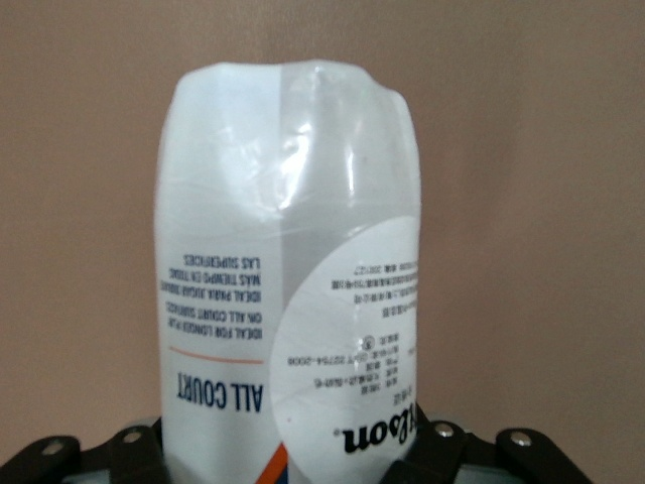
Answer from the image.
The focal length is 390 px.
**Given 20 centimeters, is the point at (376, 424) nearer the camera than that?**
yes

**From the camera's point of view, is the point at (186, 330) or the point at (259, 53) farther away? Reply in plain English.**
As for the point at (259, 53) and the point at (186, 330), the farther away is the point at (259, 53).

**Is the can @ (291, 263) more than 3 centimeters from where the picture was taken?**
yes

